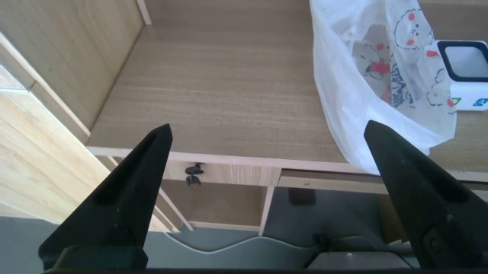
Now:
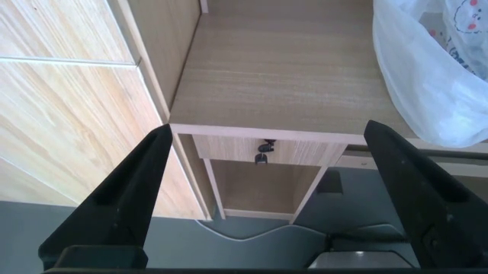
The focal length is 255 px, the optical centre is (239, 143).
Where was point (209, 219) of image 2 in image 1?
[176, 231]
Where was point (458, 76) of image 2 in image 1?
[371, 102]
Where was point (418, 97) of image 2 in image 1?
[341, 121]
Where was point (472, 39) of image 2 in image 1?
[410, 55]
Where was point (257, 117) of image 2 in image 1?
[179, 139]
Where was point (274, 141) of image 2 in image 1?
[201, 164]
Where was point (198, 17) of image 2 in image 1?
[140, 28]
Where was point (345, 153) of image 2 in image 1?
[283, 174]
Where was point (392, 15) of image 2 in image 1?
[321, 31]
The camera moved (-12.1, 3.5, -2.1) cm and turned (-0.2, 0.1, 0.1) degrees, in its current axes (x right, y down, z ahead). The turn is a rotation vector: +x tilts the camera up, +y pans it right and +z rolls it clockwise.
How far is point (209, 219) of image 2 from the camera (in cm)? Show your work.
Match in image 1: (176, 231)
Lens distortion: small
Corrected for the turn = (176, 231) rotated by (0.2, -0.1, -0.1) degrees = (176, 230)
Shift in x = 176 - 209 = -33 px
Pixels from centre = 176 - 239 = -63 px
Depth = (focal length * move right - pixels from centre * move ahead) / shift = (255 * (-12.1) - (-63) * (-2.1)) / (-33) = (-3085.5 - 132.3) / (-33) = -3217.8 / (-33) = 97.5 cm
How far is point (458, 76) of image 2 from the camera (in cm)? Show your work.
Match in image 1: (371, 102)
Lens distortion: too large to triangulate
Depth ≈ 30.8 cm
